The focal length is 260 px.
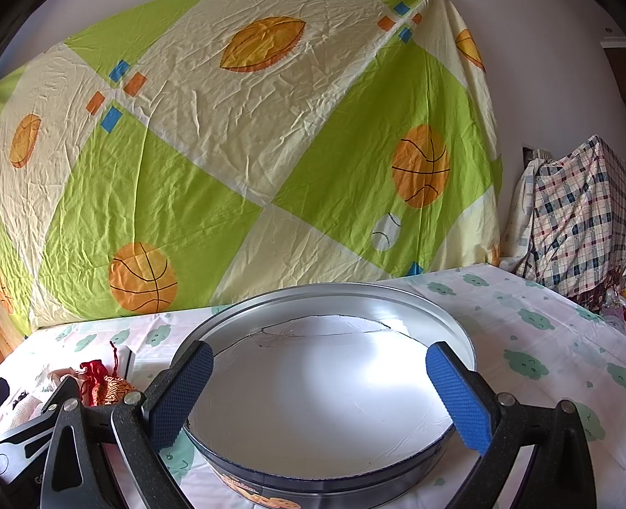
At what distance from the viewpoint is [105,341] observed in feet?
1.091

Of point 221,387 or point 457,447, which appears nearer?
point 457,447

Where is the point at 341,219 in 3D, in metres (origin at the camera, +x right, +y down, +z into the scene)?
(0.051, -0.061, 0.449)

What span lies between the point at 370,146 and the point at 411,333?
0.319 metres

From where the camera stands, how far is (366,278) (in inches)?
18.83

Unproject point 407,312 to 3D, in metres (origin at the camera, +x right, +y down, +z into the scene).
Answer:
(0.114, 0.069, 0.287)

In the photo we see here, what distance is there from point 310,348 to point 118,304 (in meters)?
0.385

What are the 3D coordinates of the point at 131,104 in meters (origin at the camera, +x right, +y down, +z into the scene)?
(-0.304, -0.256, 0.293)

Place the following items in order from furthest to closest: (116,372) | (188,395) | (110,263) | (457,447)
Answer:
(110,263) → (116,372) → (457,447) → (188,395)

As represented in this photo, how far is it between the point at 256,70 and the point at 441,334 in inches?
17.80

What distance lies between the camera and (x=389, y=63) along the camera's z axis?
36.3 cm

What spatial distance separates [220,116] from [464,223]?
504 millimetres

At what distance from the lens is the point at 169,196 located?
352mm

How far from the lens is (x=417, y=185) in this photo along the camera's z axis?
44.3 centimetres

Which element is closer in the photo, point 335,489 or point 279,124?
point 335,489

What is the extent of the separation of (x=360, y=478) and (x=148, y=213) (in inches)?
16.86

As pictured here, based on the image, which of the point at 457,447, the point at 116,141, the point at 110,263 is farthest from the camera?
the point at 110,263

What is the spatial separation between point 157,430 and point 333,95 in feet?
1.477

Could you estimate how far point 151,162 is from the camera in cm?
33.1

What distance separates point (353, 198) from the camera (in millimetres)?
442

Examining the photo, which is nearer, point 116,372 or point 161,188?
point 116,372

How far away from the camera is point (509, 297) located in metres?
0.343

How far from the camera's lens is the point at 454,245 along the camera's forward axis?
49.2cm
